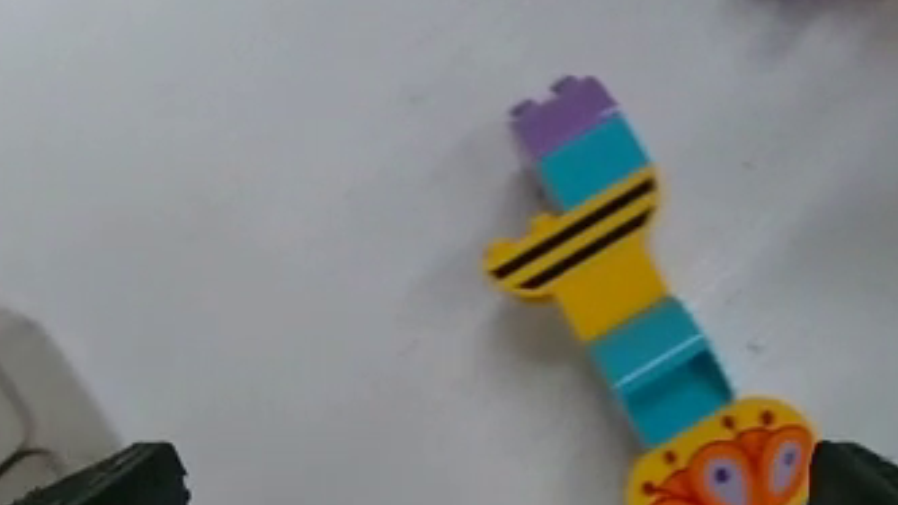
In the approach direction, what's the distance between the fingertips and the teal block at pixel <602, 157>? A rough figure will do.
17 centimetres

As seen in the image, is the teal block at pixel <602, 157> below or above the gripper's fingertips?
Above

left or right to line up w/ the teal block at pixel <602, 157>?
Right

